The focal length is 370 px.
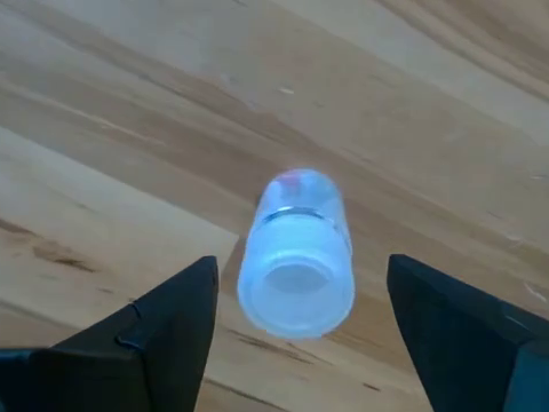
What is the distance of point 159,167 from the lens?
15.7cm

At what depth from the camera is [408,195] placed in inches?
6.14

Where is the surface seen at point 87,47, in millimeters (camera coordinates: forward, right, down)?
(139, -71, -60)

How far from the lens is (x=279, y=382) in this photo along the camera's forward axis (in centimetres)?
20.3

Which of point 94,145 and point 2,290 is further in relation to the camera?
point 2,290

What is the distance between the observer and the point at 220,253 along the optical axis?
172 millimetres

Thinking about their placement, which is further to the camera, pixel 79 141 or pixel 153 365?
pixel 79 141

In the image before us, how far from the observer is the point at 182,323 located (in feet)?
0.235

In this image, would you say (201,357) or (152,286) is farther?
(152,286)

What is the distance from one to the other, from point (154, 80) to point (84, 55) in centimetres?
2.8

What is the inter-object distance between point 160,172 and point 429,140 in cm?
11.1

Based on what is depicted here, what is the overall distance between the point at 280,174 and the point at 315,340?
3.59 inches

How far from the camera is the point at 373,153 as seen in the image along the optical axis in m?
0.150

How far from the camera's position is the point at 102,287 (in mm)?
184

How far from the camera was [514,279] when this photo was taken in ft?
0.557

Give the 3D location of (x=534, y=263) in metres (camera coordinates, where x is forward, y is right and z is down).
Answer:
(0.166, 0.117, 0.026)

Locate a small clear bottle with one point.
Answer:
(294, 258)

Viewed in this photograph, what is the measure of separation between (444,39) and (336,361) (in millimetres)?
157
